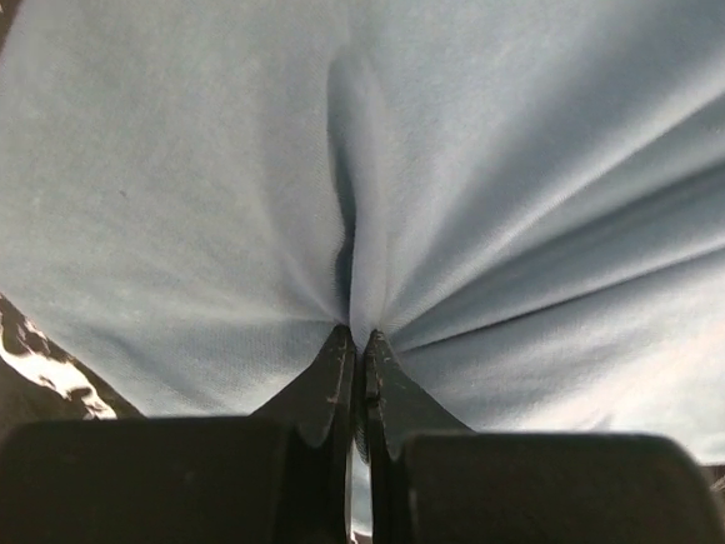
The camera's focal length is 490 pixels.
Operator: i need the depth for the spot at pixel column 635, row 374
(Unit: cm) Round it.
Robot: 18
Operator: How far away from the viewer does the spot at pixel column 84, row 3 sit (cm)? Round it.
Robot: 11
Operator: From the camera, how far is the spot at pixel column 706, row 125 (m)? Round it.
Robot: 0.14
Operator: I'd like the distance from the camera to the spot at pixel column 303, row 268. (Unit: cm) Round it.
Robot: 15
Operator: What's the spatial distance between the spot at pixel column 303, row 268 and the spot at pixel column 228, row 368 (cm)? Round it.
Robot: 5
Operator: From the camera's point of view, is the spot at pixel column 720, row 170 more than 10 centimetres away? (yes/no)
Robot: Yes
